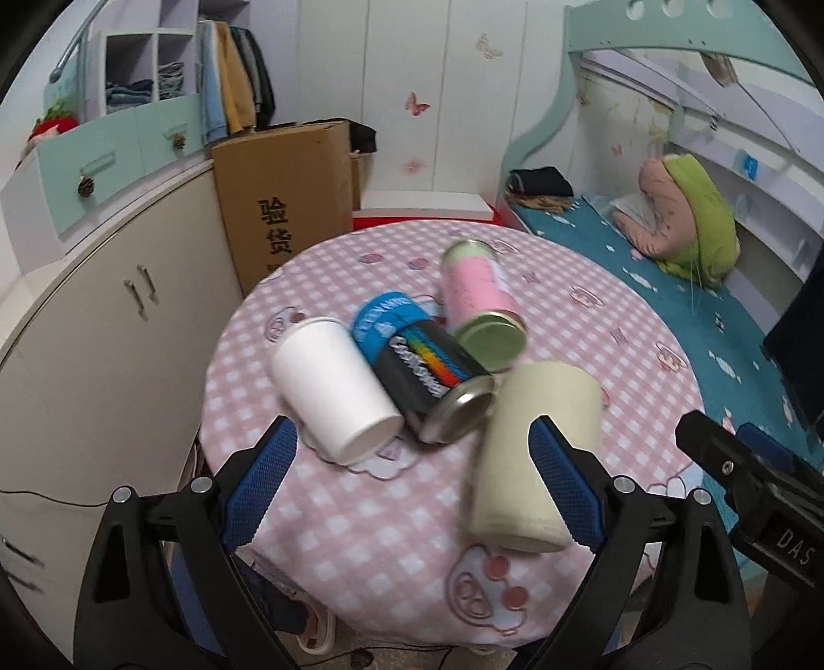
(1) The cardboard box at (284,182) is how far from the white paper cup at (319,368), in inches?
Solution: 36.6 in.
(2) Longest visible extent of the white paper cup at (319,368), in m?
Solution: 0.105 m.
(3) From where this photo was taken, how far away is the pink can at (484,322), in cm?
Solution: 24.3 cm.
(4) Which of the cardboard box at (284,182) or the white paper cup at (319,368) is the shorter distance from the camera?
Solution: The white paper cup.
